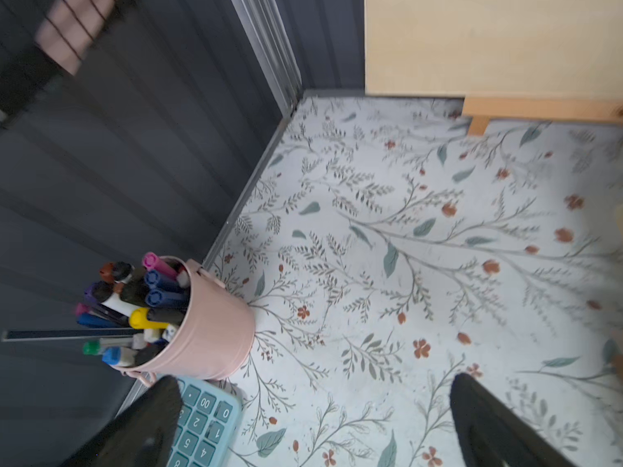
Next target the plywood board at (594, 42): what gripper-frame move gets the fingertips there (mm)? Roughly is fine. Say it as you would aloud. Answer: right two hundred sixty-one millimetres, up one hundred nineteen millimetres, forward two hundred forty-one millimetres
How far left or right, up or down, and forward or back must the fingertips move to reach the pale blue calculator (mm)? Roughly is fine. Say it as you would aloud. Answer: left one hundred four millimetres, down one hundred ninety-six millimetres, forward one hundred ten millimetres
What's the distance from the claw tips to the pink cup at (207, 352) (mm)? Roughly is fine. Say it as you would aloud. Answer: one hundred ninety-eight millimetres
